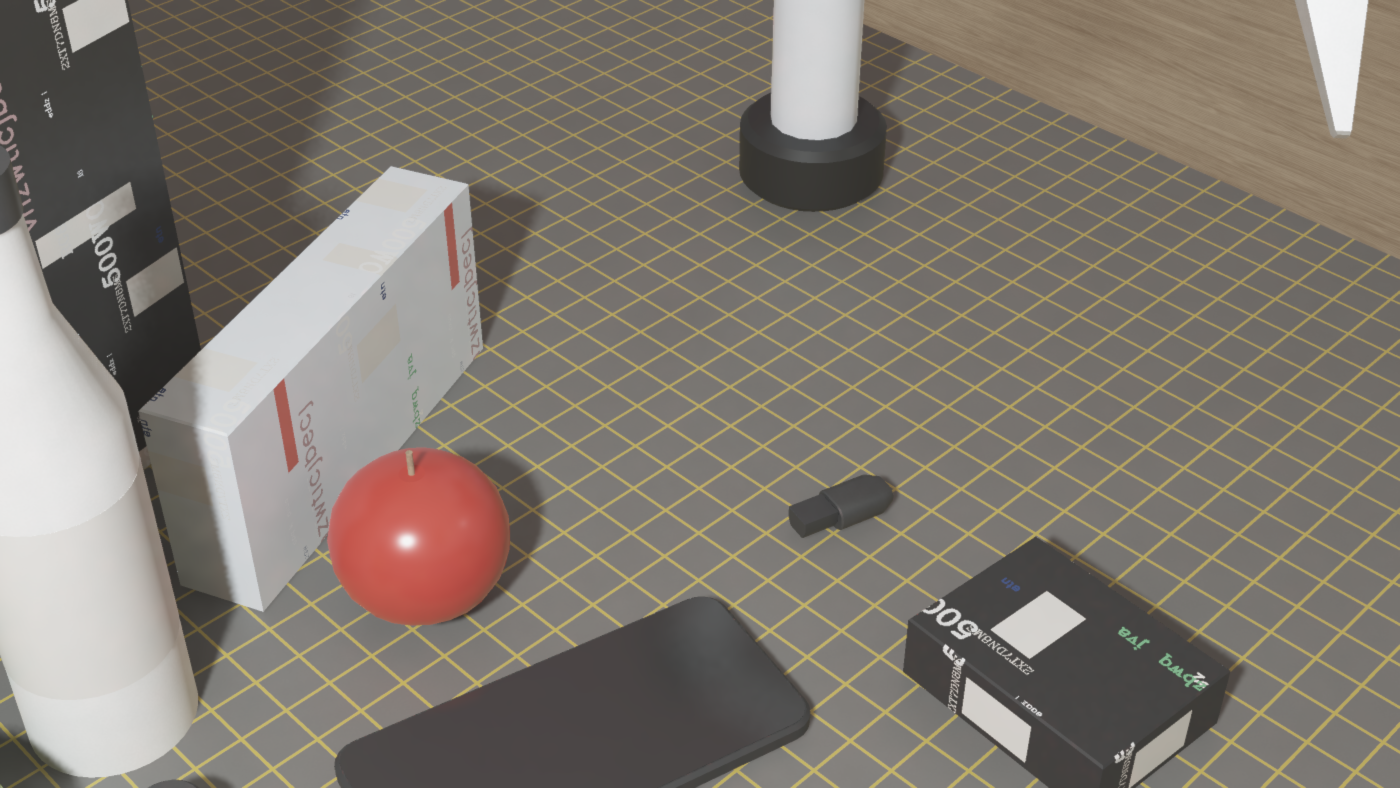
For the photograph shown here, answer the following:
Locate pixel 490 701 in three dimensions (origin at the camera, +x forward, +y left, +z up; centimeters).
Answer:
(66.5, 7.5, -11.1)

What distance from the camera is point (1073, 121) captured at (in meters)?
1.005

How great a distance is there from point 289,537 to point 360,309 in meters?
0.093

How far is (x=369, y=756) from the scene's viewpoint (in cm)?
64.5

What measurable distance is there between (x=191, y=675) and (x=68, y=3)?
9.62 inches

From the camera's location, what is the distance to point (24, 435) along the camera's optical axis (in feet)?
1.833

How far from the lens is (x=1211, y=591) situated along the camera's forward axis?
72.1 centimetres

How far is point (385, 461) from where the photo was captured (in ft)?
2.257

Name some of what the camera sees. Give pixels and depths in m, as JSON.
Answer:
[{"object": "plug", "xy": [841, 505], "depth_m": 0.741}, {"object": "phone", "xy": [600, 715], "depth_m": 0.660}]

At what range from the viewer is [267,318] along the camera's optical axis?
710 millimetres

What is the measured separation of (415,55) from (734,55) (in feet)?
0.602

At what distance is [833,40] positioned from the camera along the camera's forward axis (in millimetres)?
888

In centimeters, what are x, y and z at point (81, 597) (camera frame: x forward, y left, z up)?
(59.7, 20.0, -6.6)

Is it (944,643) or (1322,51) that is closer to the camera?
(1322,51)

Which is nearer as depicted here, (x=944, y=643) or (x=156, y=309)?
(x=944, y=643)

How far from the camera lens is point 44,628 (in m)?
0.602

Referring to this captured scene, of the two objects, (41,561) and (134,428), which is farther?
(134,428)

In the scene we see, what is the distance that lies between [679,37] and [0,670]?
55.9cm
